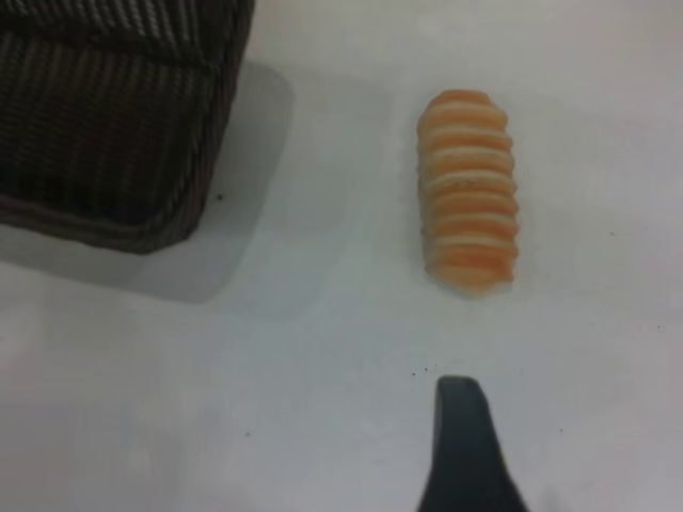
How far is point (346, 282) from where the picture was taken? Report lengths in cm. Format: JSON
Answer:
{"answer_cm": 45.0}
How much farther than point (650, 397) is point (235, 194) from the camera? Report lengths in cm. Format: JSON
Answer:
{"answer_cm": 8.0}
For this image, determine the depth of point (356, 163). Report lengths in cm. Format: JSON
Answer:
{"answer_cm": 48.5}
depth of point (524, 110)
Report lengths in cm. Format: JSON
Answer:
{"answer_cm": 49.0}
Please compare point (66, 289) and point (558, 482) and say which is nearer to the camera. Format: JSON
Answer:
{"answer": "point (558, 482)"}
